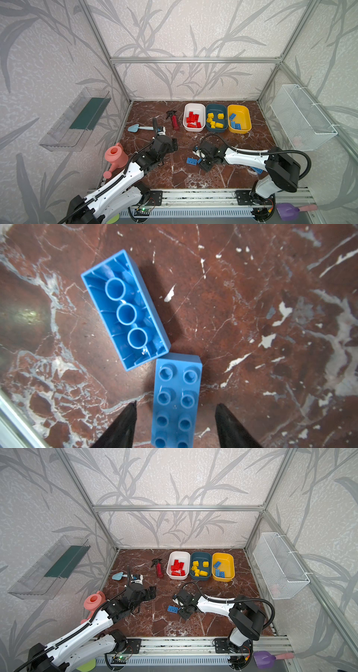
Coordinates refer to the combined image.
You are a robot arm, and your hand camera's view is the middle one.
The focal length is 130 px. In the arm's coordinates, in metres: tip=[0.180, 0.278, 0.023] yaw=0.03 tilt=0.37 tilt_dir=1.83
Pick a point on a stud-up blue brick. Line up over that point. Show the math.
Stud-up blue brick: pixel (177, 378)
Where the gripper would land: (172, 408)
Gap right in the picture: about 0.004 m
Gap up in the picture: about 0.024 m
Picture right, in the arm's axes = (cos(yaw), sin(yaw)) = (cos(0.03), sin(0.03)) = (1.000, 0.030)
Picture up, in the arm's axes = (-sin(yaw), cos(yaw)) = (-0.030, 1.000)
Move = gap right * picture right + gap up * picture up = 0.004 * (1.000, 0.030) + 0.024 * (-0.030, 1.000) = (0.003, 0.024) m
New position = tip + move = (0.180, 0.278) + (0.003, 0.024) = (0.183, 0.302) m
Length of the move = sqrt(0.003^2 + 0.024^2) = 0.024 m
Lined up to begin with (within 0.02 m)? 0.024 >= 0.02, so no
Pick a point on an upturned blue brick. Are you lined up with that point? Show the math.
Upturned blue brick: pixel (125, 309)
Where the gripper would land: (172, 408)
Gap right in the picture: about -0.030 m
Gap up in the picture: about 0.068 m
Picture right, in the arm's axes = (cos(yaw), sin(yaw)) = (cos(0.03), sin(0.03)) = (1.000, 0.030)
Picture up, in the arm's axes = (-sin(yaw), cos(yaw)) = (-0.030, 1.000)
Move = gap right * picture right + gap up * picture up = -0.030 * (1.000, 0.030) + 0.068 * (-0.030, 1.000) = (-0.032, 0.067) m
New position = tip + move = (0.180, 0.278) + (-0.032, 0.067) = (0.148, 0.345) m
Length of the move = sqrt((-0.032)^2 + 0.067^2) = 0.074 m
Lined up (within 0.02 m)? 0.074 >= 0.02, so no
